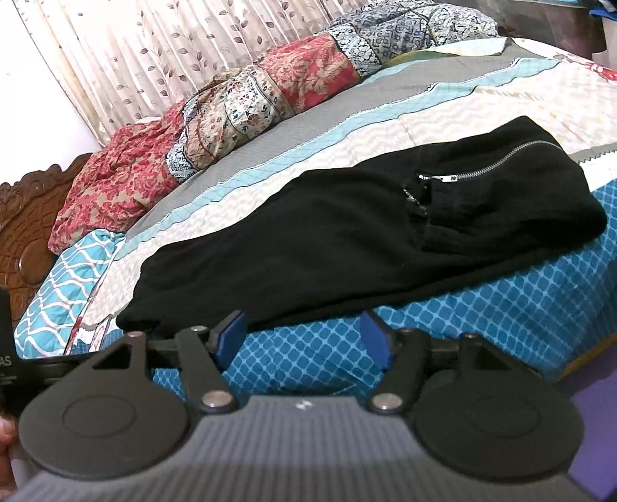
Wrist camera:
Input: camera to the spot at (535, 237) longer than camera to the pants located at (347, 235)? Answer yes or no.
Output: no
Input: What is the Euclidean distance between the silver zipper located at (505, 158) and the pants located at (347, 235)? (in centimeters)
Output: 18.4
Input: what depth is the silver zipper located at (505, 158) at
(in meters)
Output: 0.219
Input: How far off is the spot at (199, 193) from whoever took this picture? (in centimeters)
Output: 72.0
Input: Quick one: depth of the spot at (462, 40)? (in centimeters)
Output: 55.9
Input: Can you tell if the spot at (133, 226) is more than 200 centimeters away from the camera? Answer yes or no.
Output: no
